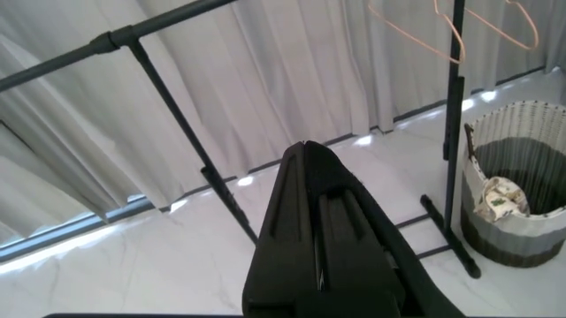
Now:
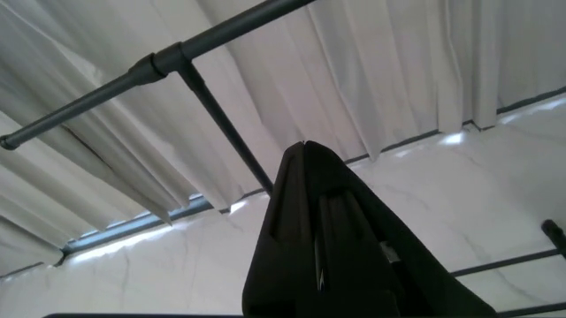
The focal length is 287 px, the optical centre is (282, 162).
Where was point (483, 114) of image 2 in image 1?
[383, 120]
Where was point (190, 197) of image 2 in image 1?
[129, 198]
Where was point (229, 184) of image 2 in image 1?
[170, 182]
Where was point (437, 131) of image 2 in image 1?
[351, 134]
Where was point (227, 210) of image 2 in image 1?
[168, 209]
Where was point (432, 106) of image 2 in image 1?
[346, 113]
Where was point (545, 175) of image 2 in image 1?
[425, 164]
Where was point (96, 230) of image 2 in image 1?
[22, 238]
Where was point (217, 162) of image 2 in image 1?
[158, 161]
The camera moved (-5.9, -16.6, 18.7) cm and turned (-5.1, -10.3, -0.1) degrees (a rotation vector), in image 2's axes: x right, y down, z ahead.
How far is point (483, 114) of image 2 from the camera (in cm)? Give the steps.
Match in image 1: (383, 120)
Lens distortion: small
Corrected for the turn = (383, 120) rotated by (5.1, 10.3, 0.1) degrees = (448, 89)
Shift in x = 448 − 483 = -35 px
Pixels from centre = 448 − 282 = 166 px
Depth = (focal length × move right − pixels from centre × move ahead) / shift = (287 × (-5.9) − 166 × 18.7) / (-35) = (-1693.3 − 3104.2) / (-35) = -4797.5 / (-35) = 137.1 cm
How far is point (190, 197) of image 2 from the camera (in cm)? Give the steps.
Match in image 1: (129, 198)
Lens distortion: small
Corrected for the turn = (129, 198) rotated by (5.1, 10.3, 0.1) degrees = (191, 170)
Shift in y = 170 − 197 = -27 px
Pixels from centre = 170 − 162 = 8 px
Depth = (focal length × move down − pixels from centre × move ahead) / shift = (287 × (-16.6) − 8 × 18.7) / (-27) = (-4764.2 − 149.6) / (-27) = -4913.8 / (-27) = 182.0 cm
